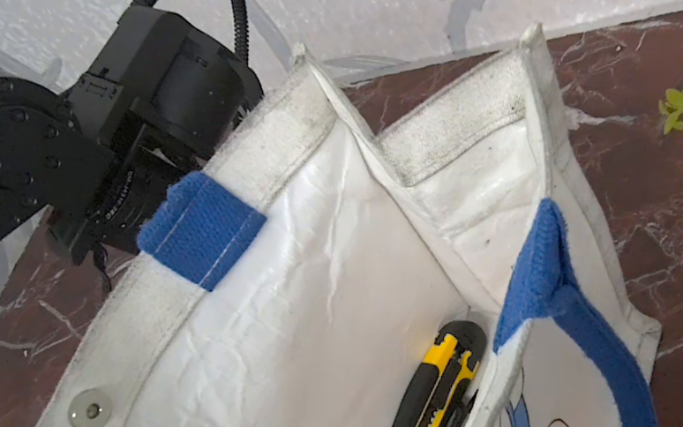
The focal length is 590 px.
Input: Find the distance between the spot at pixel 661,37 and the camera.
Output: Maybe 48.8 cm.
Input: Find the distance between the spot at pixel 304,355 and the camera.
Output: Maybe 31.0 cm.
Input: Find the distance between the spot at pixel 17,58 and the camera.
Output: Maybe 87.6 cm.
Input: Find the distance between the spot at pixel 288,207 and the camera.
Output: Maybe 28.6 cm.
